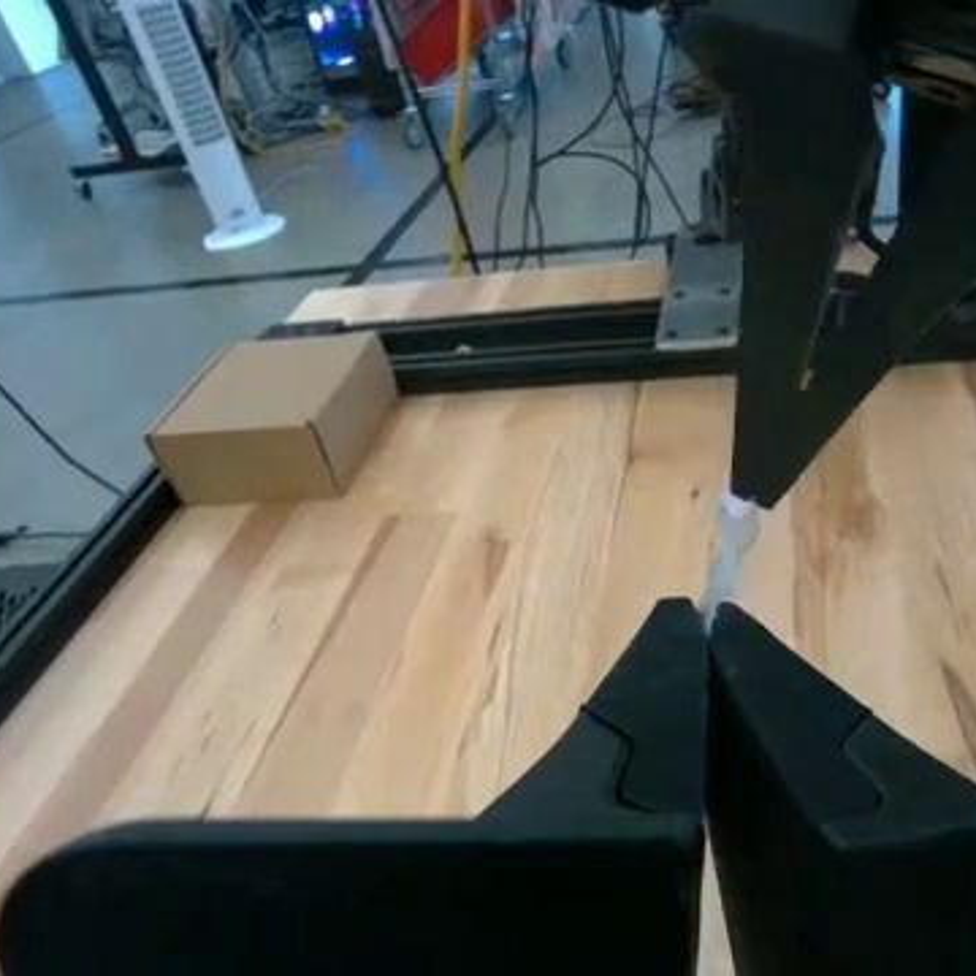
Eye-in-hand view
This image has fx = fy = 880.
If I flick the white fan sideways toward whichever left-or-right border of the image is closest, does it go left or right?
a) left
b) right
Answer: a
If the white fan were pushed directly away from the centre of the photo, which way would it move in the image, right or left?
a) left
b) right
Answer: a
